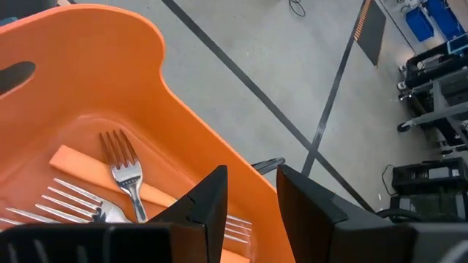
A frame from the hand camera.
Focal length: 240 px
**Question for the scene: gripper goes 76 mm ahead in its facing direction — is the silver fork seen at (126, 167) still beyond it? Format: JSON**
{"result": true}

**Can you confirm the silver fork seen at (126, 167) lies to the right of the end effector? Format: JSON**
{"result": false}

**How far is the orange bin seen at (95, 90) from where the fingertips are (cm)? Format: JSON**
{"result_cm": 15.5}

